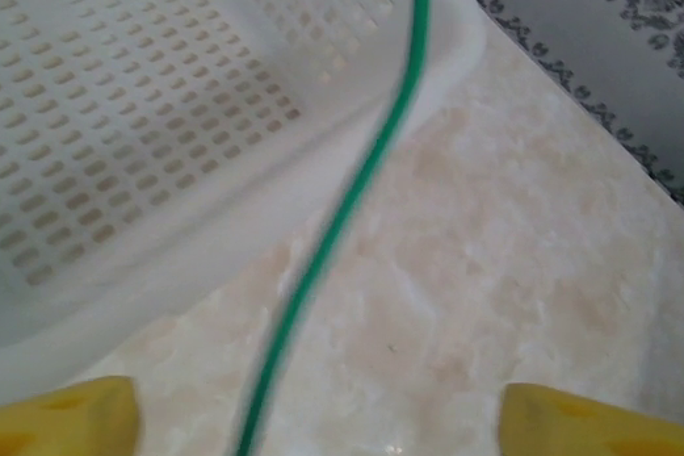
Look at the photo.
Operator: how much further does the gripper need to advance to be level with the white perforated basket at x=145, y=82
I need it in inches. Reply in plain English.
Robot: About 8.0 in, forward only.
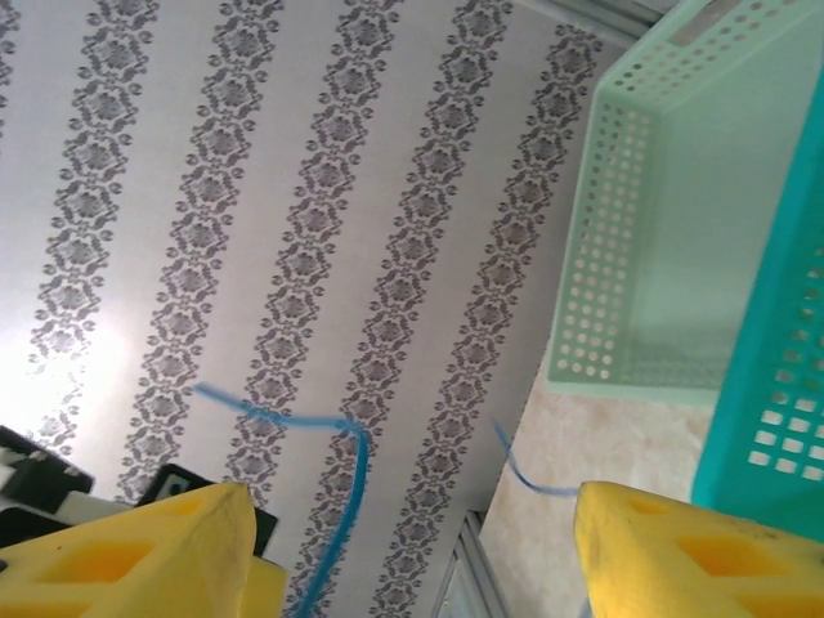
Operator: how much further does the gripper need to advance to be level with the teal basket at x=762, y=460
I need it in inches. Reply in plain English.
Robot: About 4.9 in, forward only.
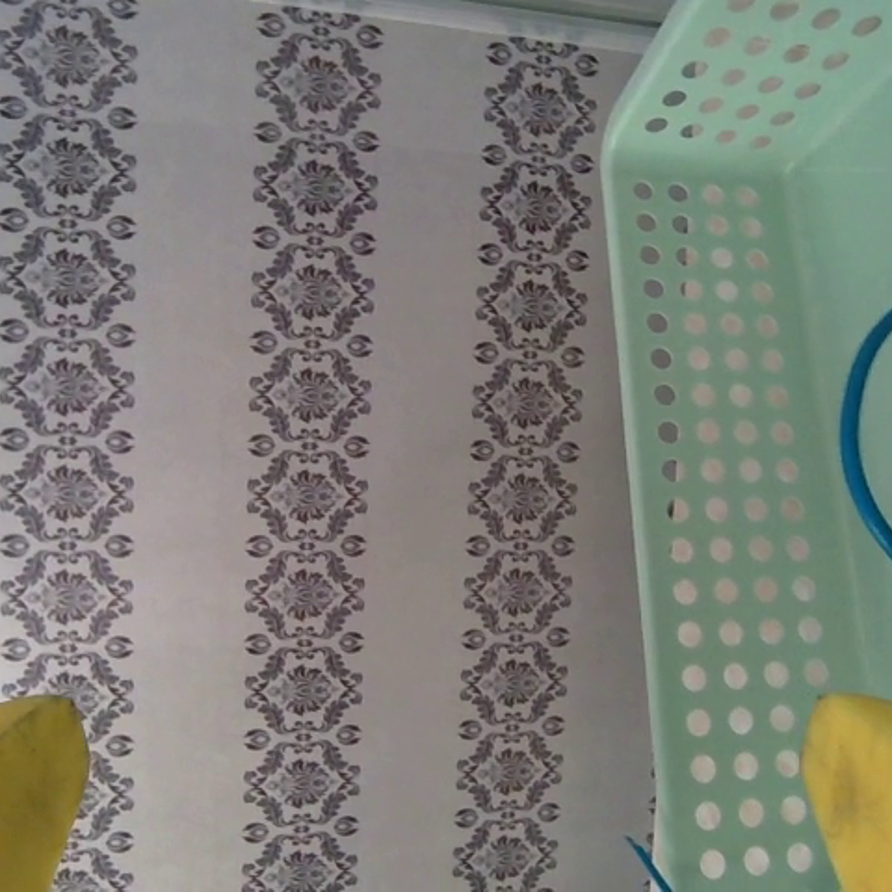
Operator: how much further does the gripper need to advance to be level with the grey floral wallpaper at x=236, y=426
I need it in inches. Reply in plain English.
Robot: About 12.7 in, forward only.
